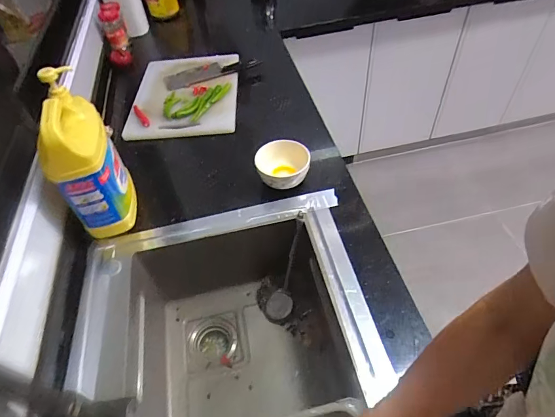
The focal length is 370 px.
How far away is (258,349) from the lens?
82.2cm

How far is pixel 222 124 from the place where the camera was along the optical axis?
102.7cm

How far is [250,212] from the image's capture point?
2.639 feet

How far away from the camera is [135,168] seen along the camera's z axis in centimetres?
102.6

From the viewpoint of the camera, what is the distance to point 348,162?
6.640 ft

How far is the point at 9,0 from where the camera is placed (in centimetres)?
128.9

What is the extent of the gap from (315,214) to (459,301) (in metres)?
0.935

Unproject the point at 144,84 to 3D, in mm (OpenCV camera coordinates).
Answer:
(-442, -411, 1242)

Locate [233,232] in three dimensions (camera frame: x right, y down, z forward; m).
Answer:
(-0.091, 0.050, 0.781)

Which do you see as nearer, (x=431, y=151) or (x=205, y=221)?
(x=205, y=221)

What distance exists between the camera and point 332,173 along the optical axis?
1.428m

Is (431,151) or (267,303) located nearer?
(267,303)

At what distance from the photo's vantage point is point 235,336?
87.6 centimetres

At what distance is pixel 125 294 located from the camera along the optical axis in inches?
27.69

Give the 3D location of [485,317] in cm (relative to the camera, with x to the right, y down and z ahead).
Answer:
(21.2, 11.0, 37.8)

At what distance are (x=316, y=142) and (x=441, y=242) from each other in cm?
76.7

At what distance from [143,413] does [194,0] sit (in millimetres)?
1662

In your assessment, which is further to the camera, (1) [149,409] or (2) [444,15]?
(2) [444,15]

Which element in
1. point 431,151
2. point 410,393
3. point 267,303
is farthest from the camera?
point 431,151

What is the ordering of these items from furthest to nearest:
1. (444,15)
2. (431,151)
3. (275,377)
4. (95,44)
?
(431,151)
(444,15)
(95,44)
(275,377)

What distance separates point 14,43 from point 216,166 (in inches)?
40.93

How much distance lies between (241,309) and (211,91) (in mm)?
638

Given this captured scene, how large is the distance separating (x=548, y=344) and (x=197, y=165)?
884mm
